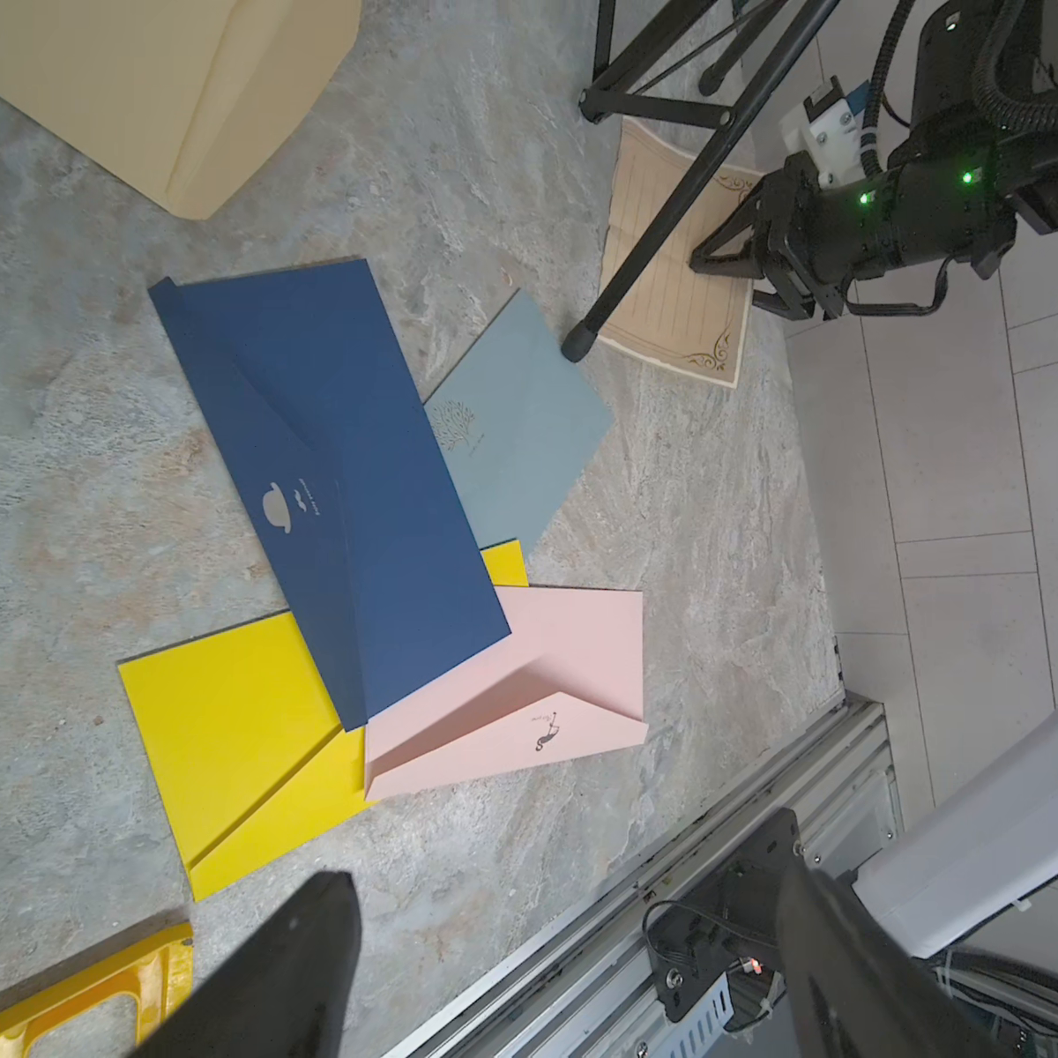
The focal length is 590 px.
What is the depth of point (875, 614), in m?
0.675
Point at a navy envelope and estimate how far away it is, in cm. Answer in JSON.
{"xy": [288, 354], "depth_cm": 30.7}
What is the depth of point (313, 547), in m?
0.286
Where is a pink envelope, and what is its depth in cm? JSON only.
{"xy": [540, 699], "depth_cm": 36.4}
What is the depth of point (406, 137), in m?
0.355
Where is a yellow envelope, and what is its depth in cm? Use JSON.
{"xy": [253, 751], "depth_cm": 29.0}
